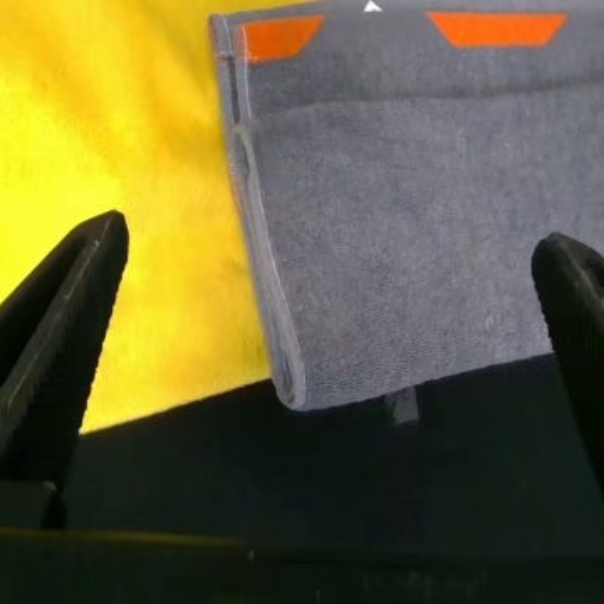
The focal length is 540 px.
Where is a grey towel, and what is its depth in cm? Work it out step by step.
Position in the image: (406, 193)
Endpoints: (485, 96), (534, 354)
Apparent size = √((534 - 485)² + (354 - 96)²) = 263 px
True size ≈ 14.5 cm
Depth = focal length · true size / apparent size = 540 · 14.5 / 263 = 29.8 cm
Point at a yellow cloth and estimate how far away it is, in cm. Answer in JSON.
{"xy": [22, 118], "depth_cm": 24.3}
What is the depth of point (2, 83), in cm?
24.0
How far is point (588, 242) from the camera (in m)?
0.31
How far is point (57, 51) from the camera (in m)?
0.24
